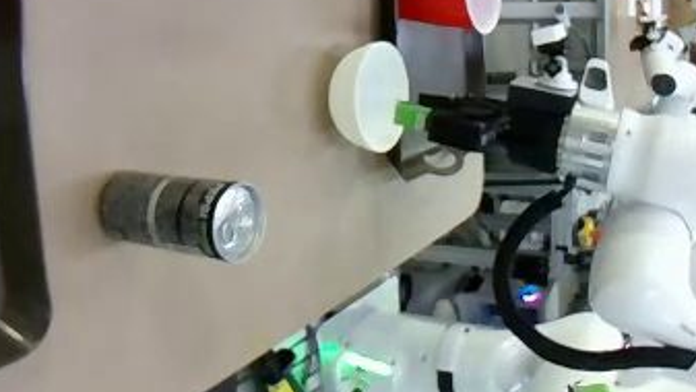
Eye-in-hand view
If the gripper fingers can only open to 40 mm, is the can at (213,217) too wide to fit between them? (Y/N)
Y

Assuming the camera doesn't move, which way should the can at (213,217) be pushed sideways so it sits in the horizontal centre of the image?
right

